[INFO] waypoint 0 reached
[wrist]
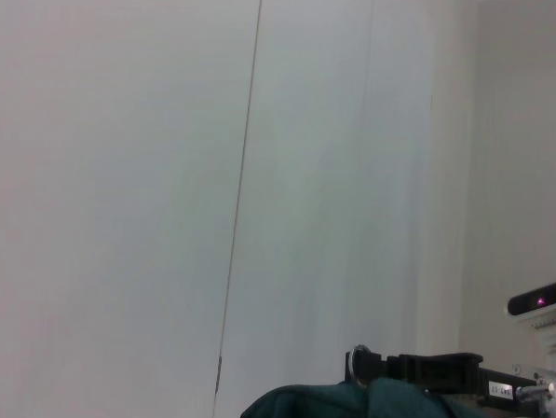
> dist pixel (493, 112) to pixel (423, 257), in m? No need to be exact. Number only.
0.5
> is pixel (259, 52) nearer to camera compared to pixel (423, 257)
yes
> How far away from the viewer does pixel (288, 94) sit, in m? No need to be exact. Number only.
0.8
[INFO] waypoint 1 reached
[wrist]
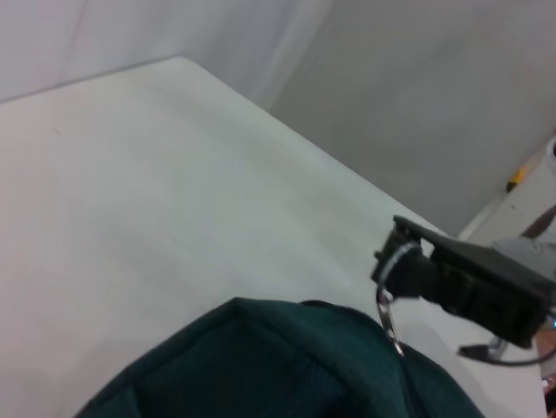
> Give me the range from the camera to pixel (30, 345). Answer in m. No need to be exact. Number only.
0.3
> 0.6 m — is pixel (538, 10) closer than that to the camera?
no
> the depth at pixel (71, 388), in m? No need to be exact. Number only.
0.3
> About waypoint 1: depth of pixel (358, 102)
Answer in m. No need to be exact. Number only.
1.5
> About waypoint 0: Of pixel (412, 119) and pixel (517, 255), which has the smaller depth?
pixel (412, 119)
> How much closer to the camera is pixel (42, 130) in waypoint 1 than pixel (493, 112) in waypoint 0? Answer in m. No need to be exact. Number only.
1.1
